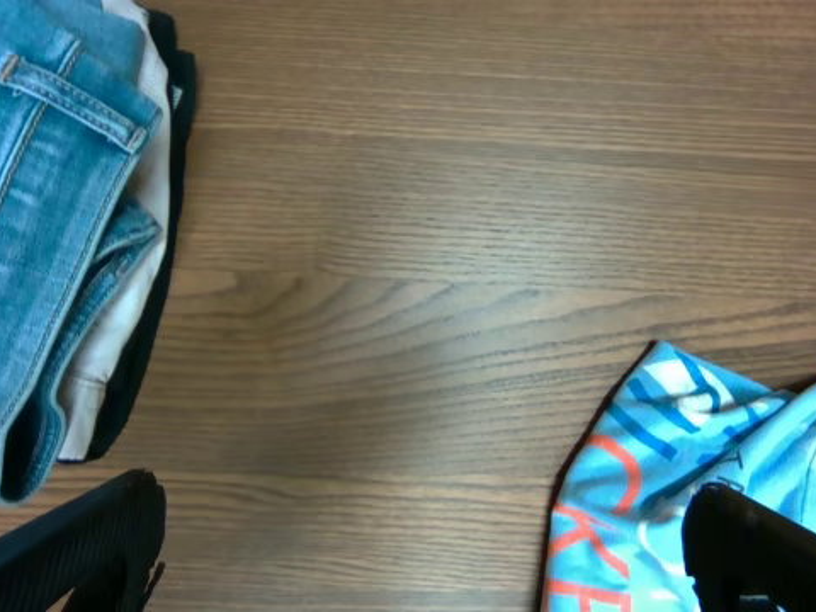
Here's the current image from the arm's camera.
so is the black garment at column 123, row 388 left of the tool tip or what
yep

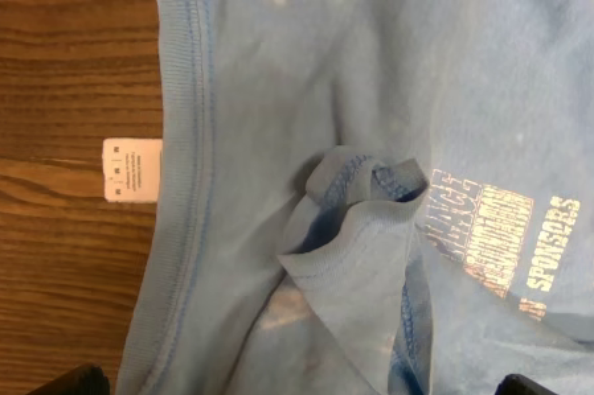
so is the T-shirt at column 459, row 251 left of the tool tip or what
nope

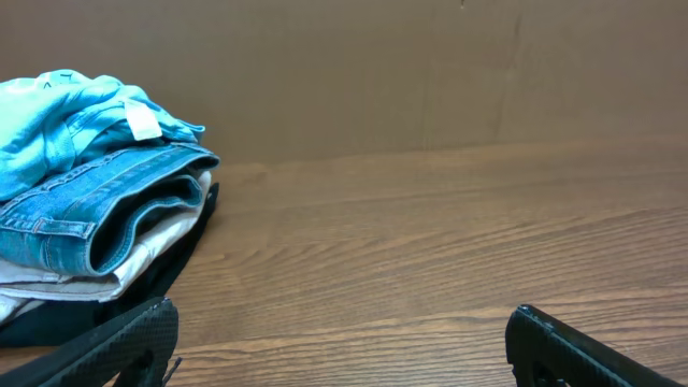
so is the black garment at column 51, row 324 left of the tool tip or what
yep

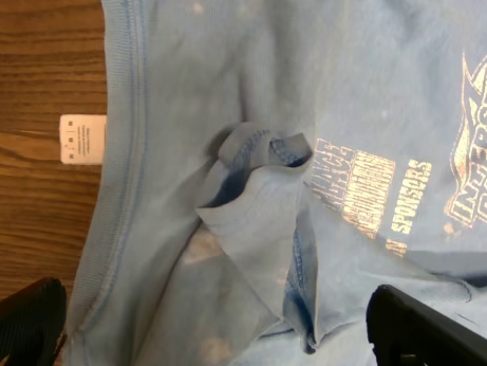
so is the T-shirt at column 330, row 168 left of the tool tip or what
nope

